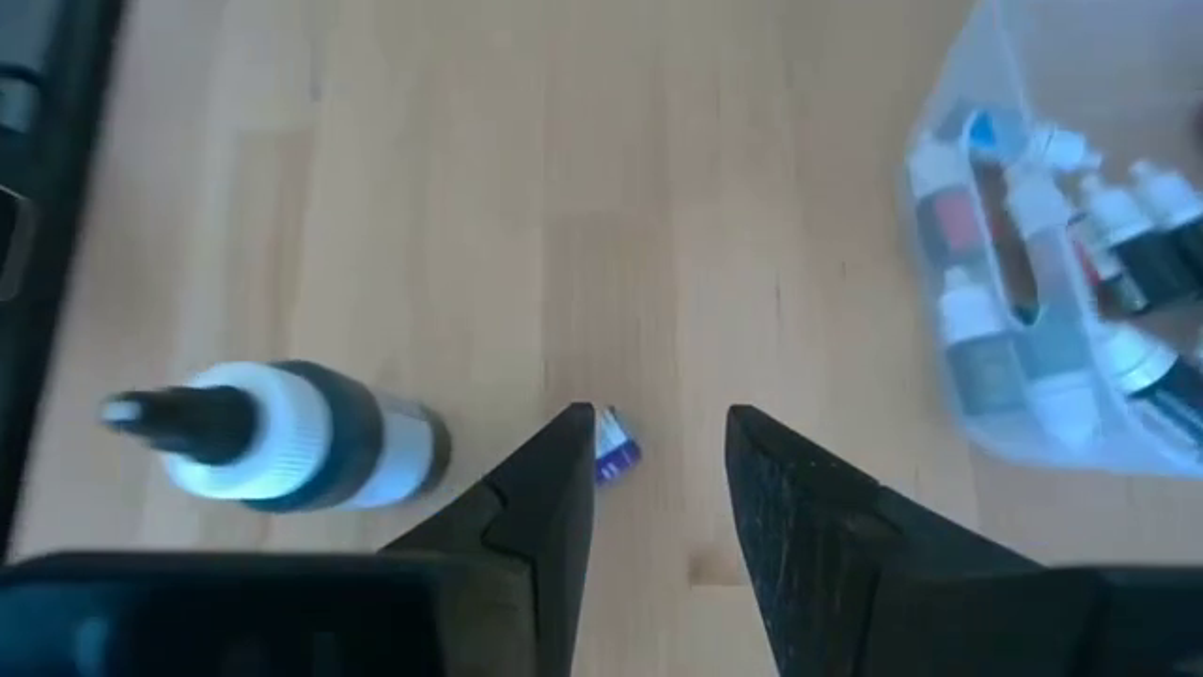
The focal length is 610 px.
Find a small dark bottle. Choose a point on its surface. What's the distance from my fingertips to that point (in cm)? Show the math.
Where the fingertips would meet: at (659, 444), depth ≈ 10.9 cm
Small dark bottle: at (1138, 243), depth ≈ 19.2 cm
Ahead = object depth − fingertip depth = 19.2 − 10.9 = 8.3 cm
Right of the fingertips ≈ 16.1 cm
Down from the fingertips ≈ -4.9 cm
Straight-line distance = √(ahead² + right² + down²) = √(8.3² + 16.1² + (-4.9)²) = 18.8 cm
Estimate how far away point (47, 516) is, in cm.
20.8
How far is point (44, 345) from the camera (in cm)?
22.3
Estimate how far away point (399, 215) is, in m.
0.229
